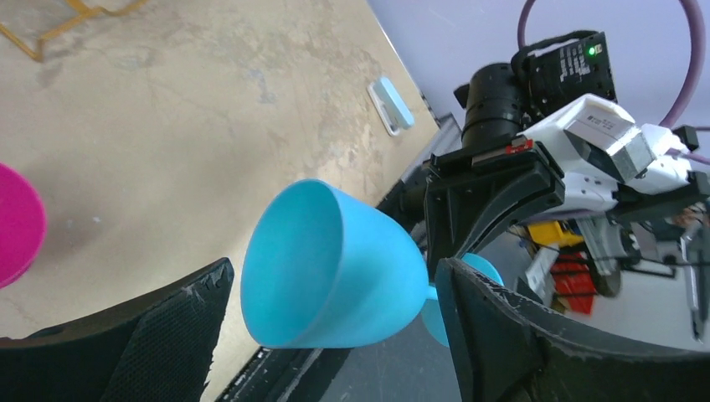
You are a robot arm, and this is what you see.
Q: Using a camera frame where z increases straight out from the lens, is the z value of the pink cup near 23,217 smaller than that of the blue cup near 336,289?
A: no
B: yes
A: A
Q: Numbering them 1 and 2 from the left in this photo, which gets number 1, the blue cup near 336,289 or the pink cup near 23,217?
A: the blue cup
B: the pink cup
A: B
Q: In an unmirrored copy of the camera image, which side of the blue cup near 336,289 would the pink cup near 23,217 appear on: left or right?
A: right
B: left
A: B
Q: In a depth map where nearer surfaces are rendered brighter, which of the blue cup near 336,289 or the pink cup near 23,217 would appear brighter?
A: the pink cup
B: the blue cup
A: B
